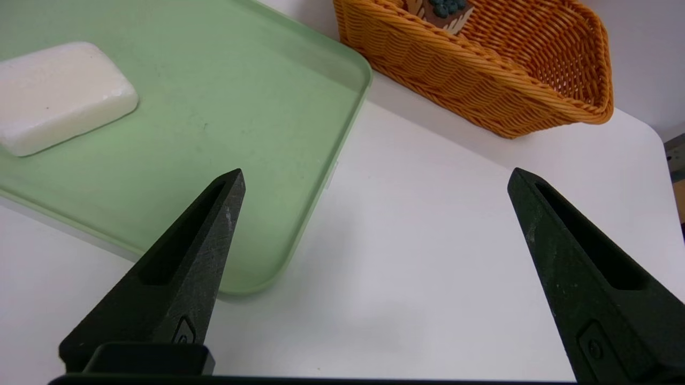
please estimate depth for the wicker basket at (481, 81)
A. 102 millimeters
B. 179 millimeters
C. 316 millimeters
C. 316 millimeters
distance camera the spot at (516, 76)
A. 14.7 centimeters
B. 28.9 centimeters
B. 28.9 centimeters
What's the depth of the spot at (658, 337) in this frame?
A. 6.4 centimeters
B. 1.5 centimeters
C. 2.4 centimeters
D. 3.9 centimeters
A. 6.4 centimeters
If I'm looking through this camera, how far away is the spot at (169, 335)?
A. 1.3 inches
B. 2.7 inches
B. 2.7 inches
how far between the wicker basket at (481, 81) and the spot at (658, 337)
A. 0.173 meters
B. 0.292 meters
B. 0.292 meters
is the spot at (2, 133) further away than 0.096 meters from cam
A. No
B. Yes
B. Yes
